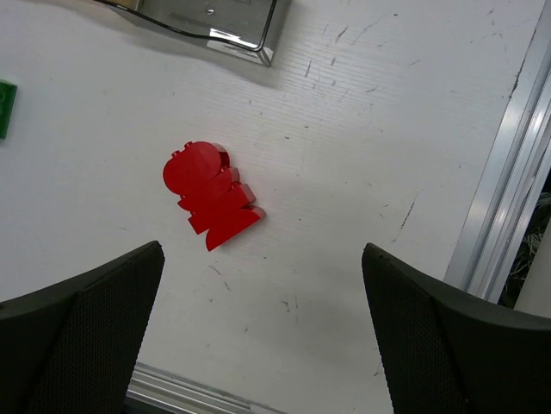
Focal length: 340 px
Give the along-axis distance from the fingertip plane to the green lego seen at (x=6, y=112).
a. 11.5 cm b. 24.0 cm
b
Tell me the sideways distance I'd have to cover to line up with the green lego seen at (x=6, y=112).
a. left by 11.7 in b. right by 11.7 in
a
